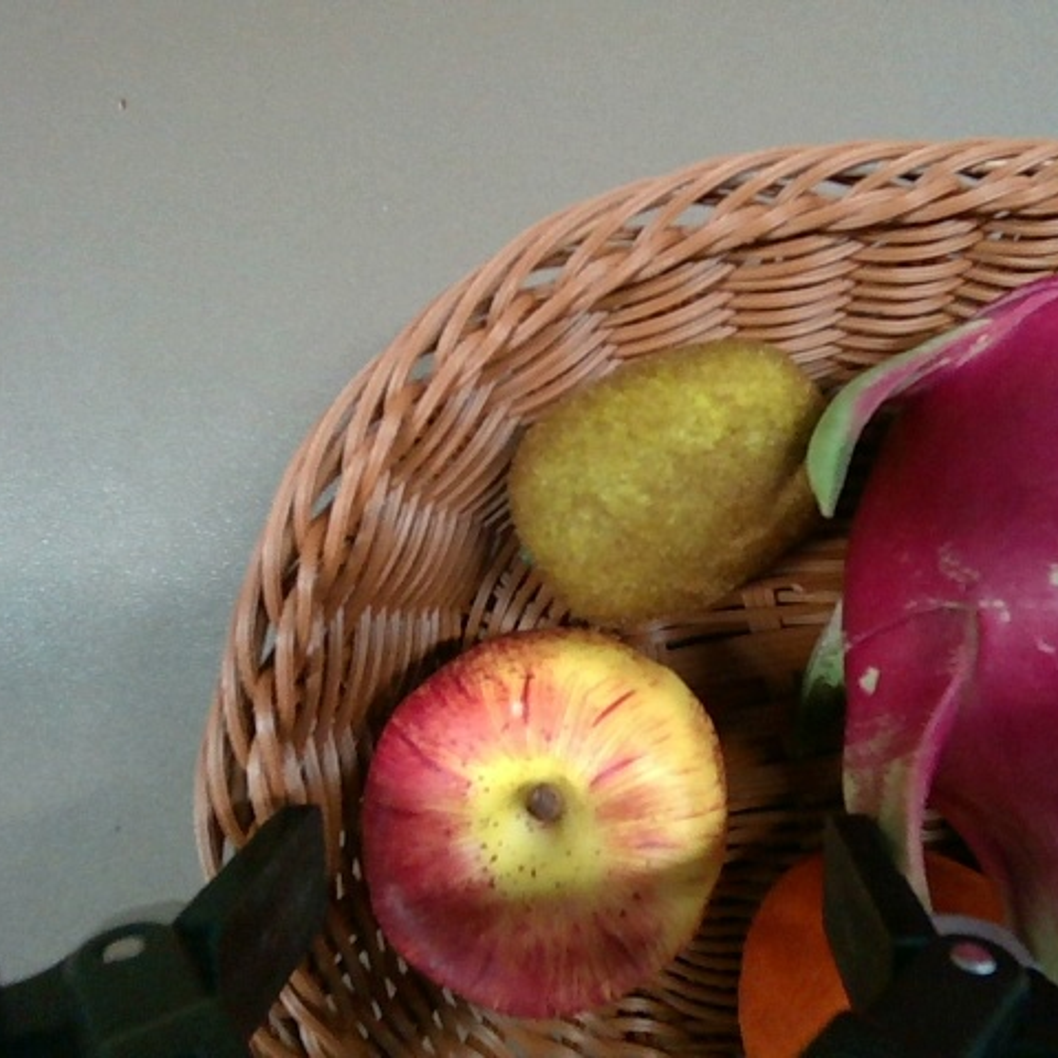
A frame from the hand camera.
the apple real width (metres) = 0.065
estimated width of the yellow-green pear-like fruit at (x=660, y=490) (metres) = 0.063
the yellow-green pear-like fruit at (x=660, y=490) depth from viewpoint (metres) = 0.155
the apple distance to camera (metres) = 0.151
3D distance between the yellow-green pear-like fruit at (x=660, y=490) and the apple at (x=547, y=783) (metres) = 0.056
